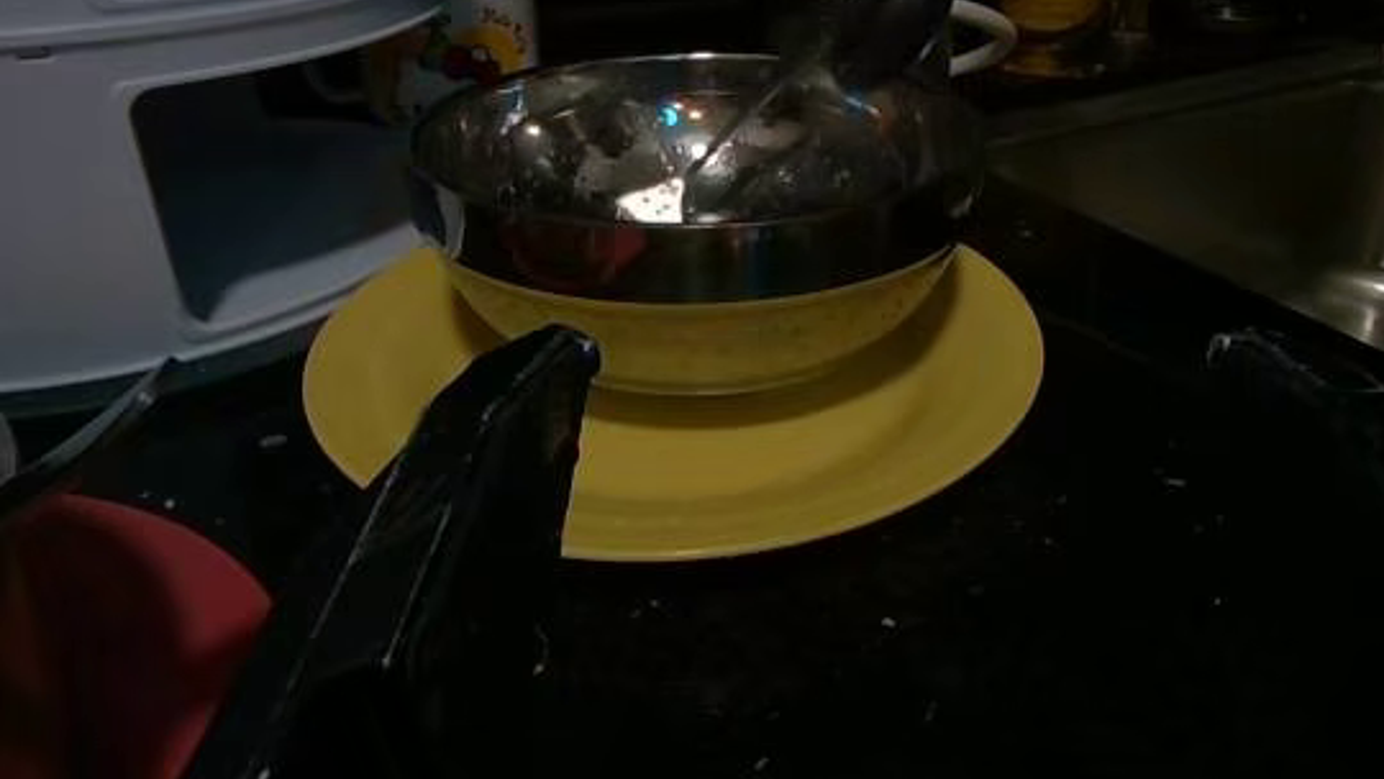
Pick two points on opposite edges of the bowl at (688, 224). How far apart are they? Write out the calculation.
True span: about 14.3 cm
Endpoints: (419, 224), (959, 224)
Apparent span = 959 - 419 = 540 px
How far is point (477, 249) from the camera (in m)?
0.257
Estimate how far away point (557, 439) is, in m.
0.095
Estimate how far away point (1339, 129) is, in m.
0.760
